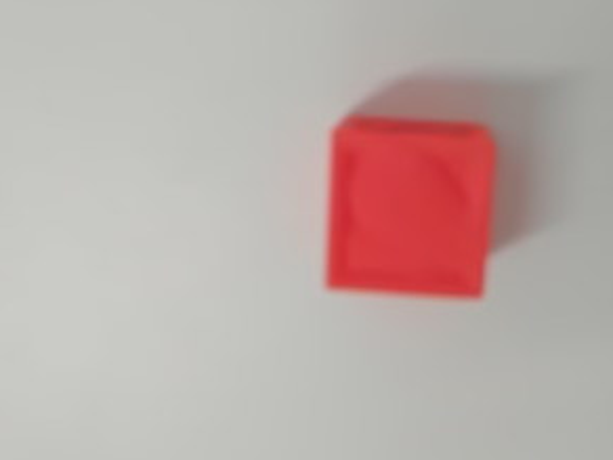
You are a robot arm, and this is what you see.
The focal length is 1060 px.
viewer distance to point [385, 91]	39.8 cm
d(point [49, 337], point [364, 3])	17.7 cm
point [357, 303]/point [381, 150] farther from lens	point [357, 303]
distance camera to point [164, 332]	42.4 cm
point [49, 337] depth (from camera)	42.9 cm
